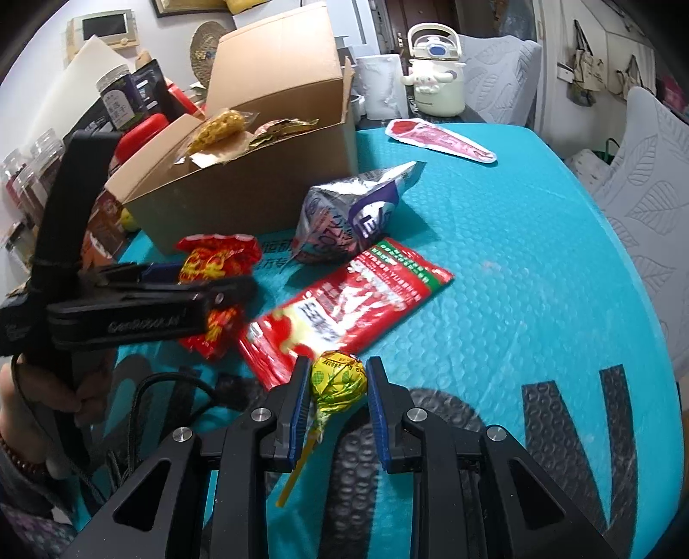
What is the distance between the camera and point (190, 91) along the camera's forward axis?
0.52 metres

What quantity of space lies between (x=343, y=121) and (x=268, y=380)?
0.17m

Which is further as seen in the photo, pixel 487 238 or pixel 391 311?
pixel 487 238

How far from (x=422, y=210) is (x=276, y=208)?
4.89 inches

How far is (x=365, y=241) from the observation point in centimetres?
18.5

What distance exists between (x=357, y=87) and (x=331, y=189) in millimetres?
391

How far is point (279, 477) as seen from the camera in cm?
11.2

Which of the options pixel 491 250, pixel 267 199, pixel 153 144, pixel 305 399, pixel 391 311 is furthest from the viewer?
pixel 153 144

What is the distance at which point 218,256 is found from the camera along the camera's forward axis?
0.17 meters

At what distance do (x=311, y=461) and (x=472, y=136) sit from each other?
14.89 inches

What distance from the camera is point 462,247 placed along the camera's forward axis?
0.18m

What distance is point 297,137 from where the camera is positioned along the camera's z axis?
0.16 m

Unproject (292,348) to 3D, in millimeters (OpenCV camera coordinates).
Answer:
(-27, 31, 147)

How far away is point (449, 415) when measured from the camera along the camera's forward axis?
116 millimetres

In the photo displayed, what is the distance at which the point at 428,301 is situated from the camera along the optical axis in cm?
15.9

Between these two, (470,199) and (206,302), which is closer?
(206,302)

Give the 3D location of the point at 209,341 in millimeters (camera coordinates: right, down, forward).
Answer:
(-80, 30, 149)
